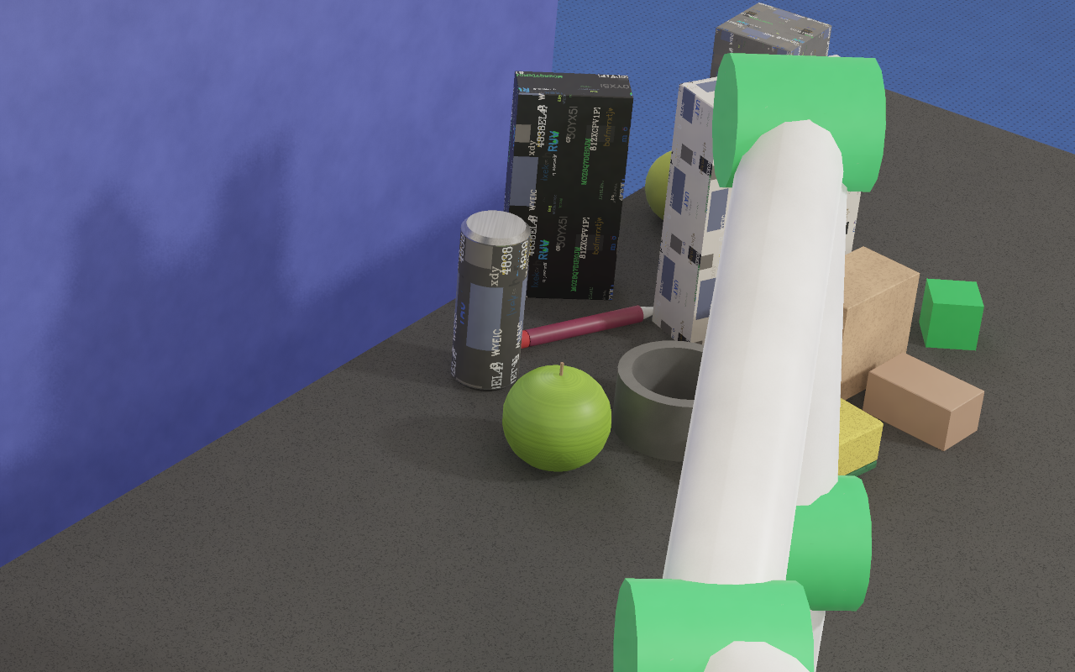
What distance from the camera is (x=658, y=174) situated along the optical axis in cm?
222.5

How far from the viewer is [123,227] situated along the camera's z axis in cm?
228.4

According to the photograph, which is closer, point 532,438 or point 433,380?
point 532,438

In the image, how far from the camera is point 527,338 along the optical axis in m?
2.042

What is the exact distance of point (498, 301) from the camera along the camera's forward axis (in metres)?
1.944

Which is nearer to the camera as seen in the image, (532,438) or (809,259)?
(809,259)

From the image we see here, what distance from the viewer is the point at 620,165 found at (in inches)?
81.30

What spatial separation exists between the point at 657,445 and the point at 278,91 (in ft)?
2.174

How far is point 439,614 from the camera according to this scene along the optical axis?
1734 millimetres

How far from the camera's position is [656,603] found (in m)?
1.269

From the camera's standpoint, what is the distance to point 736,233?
1454mm

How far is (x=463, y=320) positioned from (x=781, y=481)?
652mm

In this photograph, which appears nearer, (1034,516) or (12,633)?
(12,633)

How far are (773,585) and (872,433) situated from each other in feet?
2.078

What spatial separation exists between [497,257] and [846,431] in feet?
0.950

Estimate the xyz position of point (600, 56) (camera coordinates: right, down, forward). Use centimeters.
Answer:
(10.3, -45.2, 416.9)

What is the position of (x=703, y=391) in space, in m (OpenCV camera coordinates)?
(0.089, 0.030, 1.387)
